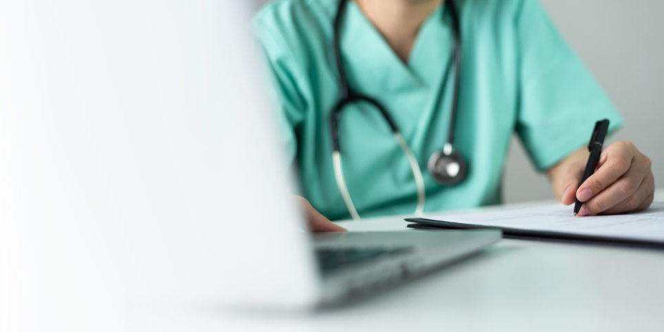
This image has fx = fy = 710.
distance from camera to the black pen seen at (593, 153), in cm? 86.0
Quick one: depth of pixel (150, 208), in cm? 42.6
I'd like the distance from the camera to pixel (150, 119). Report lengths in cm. 41.9
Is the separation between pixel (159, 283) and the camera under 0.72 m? Yep
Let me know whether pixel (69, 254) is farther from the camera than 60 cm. Nope
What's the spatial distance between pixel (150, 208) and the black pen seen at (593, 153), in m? 0.611
